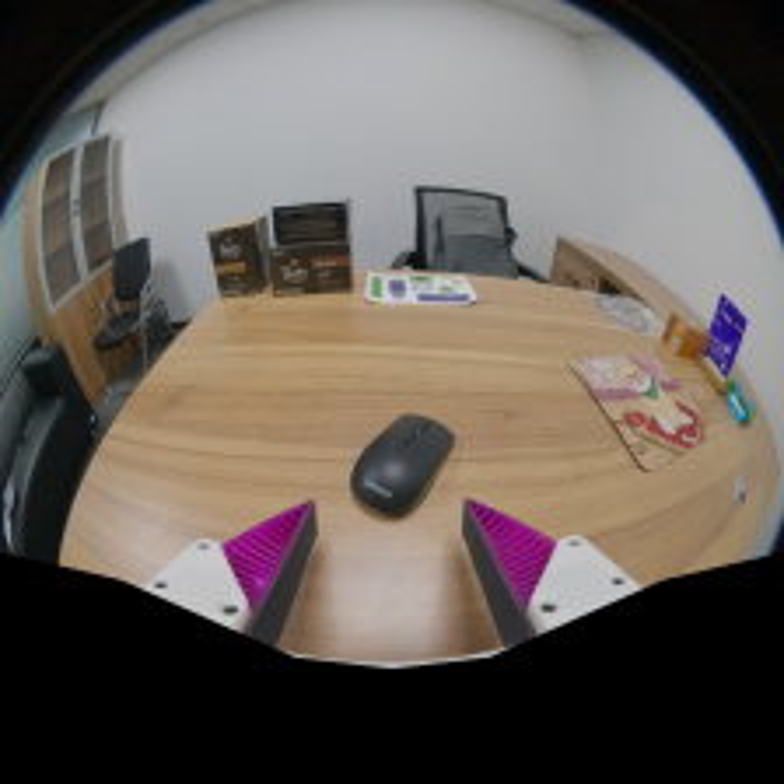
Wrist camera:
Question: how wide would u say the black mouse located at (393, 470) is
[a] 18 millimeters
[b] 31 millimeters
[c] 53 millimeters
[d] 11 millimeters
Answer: [c]

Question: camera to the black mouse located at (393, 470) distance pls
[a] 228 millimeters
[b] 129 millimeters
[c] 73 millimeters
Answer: [a]

